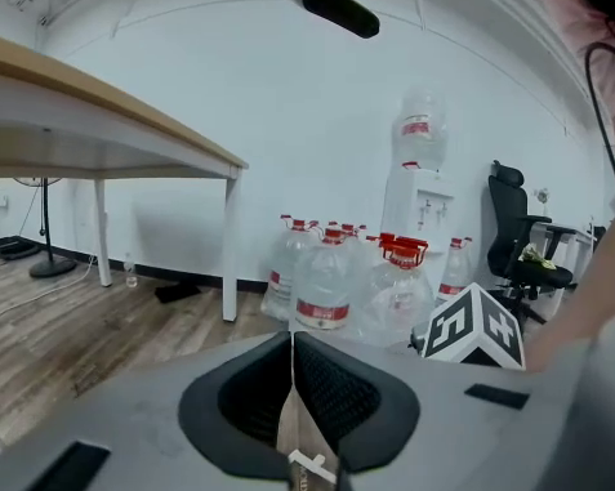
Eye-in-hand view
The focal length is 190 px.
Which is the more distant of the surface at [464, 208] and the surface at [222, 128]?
the surface at [464, 208]
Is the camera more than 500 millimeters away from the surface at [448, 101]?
yes
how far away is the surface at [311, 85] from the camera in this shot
955 millimeters
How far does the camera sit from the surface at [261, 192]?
1072 millimeters
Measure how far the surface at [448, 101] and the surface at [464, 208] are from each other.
772 millimeters
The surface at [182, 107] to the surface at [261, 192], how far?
763 millimeters
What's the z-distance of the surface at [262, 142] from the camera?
1008 millimeters
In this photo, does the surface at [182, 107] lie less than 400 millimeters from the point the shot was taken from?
no
